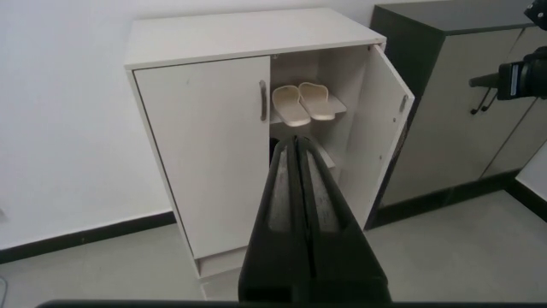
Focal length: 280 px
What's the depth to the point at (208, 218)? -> Estimated at 0.79 meters.
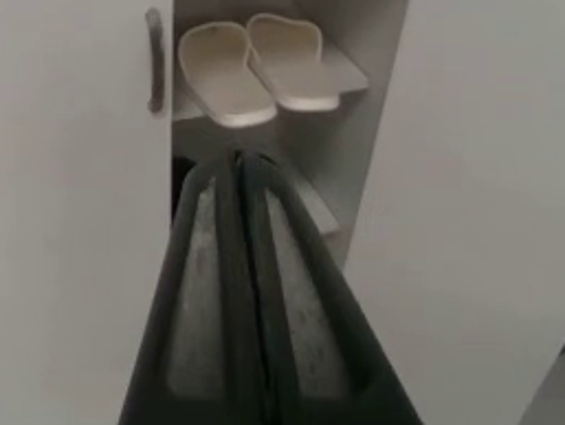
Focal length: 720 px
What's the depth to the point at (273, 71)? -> Estimated at 0.80 meters.
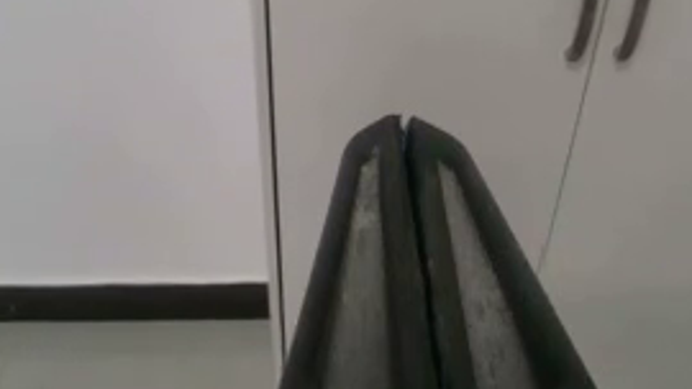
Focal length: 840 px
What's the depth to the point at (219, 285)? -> Estimated at 1.25 meters.
